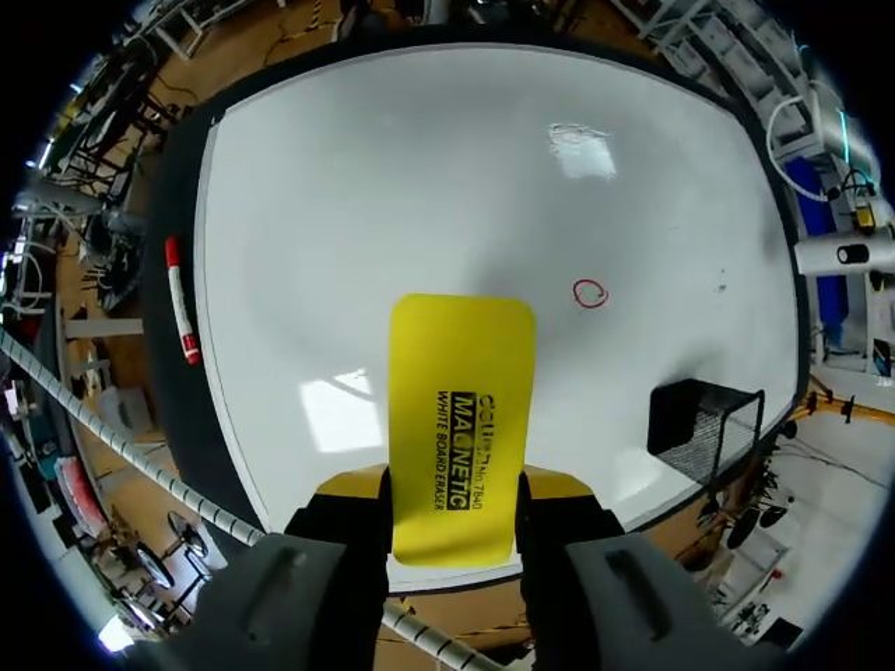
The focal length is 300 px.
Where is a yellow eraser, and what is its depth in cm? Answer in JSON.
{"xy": [462, 359], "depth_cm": 9.4}
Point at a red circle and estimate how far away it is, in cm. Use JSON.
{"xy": [582, 283], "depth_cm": 22.5}
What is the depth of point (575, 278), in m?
0.224
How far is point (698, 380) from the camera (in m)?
0.228
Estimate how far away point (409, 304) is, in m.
0.094
